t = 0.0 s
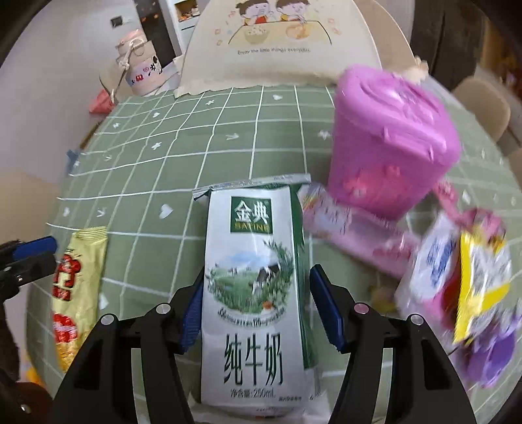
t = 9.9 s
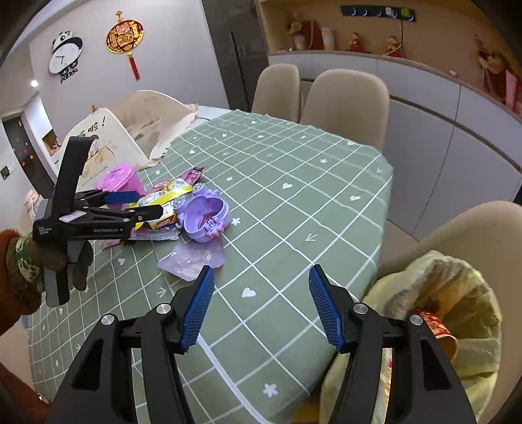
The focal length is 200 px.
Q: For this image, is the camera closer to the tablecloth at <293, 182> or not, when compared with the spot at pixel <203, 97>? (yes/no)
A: Yes
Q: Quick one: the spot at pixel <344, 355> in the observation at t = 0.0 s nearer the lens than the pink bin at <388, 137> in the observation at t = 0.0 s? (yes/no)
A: No
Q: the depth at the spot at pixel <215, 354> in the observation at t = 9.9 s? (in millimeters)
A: 166
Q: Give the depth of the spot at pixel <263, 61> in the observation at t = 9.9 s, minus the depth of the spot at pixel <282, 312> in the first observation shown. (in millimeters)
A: 1111
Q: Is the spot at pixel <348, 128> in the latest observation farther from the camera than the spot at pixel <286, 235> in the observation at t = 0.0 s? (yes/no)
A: Yes
